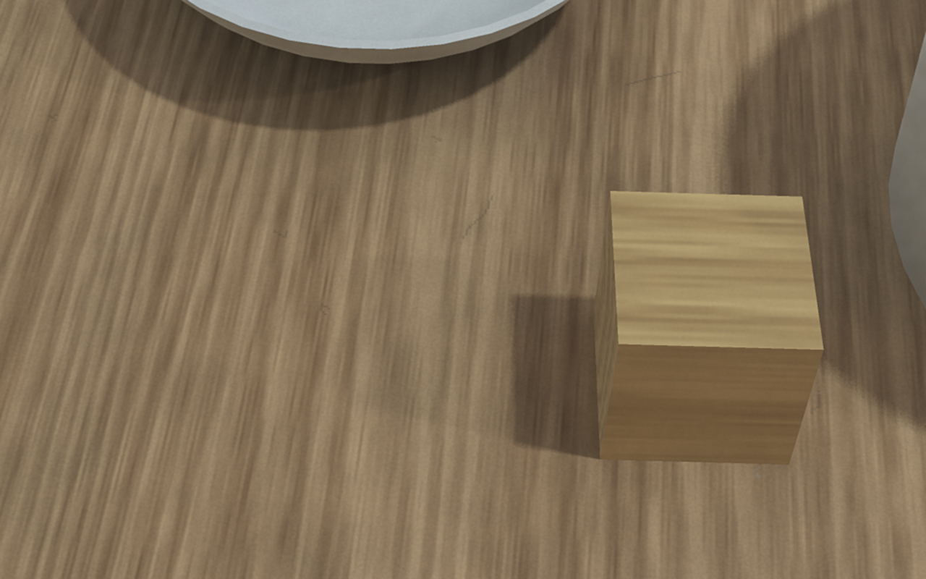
Between the cube at (x=704, y=328) and pixel (x=604, y=374), how far is it? -> 3.5 cm
Estimate the real-world distance between pixel (x=881, y=52) and pixel (x=704, y=355). -> 16.0 cm
Estimate depth: the cube at (x=704, y=328). -> 40.6 cm
farther from camera: pixel (x=881, y=52) or pixel (x=704, y=355)? -> Pixel (x=881, y=52)
camera to pixel (x=374, y=56) distance pls -> 47.8 cm
Give me the depth of pixel (x=657, y=395). -> 41.7 cm
